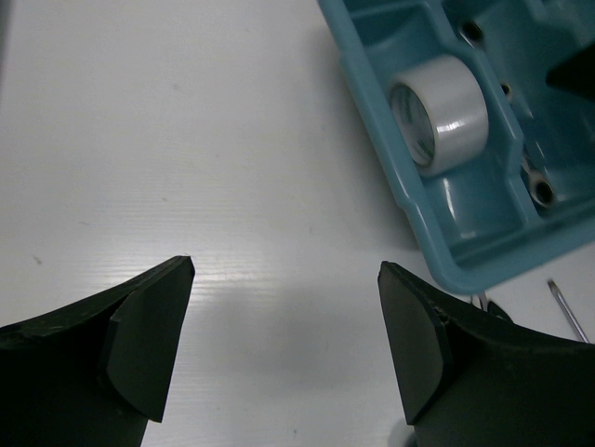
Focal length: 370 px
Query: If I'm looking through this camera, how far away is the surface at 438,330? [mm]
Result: 84 mm
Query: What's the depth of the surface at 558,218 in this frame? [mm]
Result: 340 mm
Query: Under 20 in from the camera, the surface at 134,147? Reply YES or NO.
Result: YES
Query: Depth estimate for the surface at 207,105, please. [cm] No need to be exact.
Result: 36 cm
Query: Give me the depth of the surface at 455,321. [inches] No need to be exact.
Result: 3 in
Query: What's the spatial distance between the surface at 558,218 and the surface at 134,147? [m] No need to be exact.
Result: 0.40 m
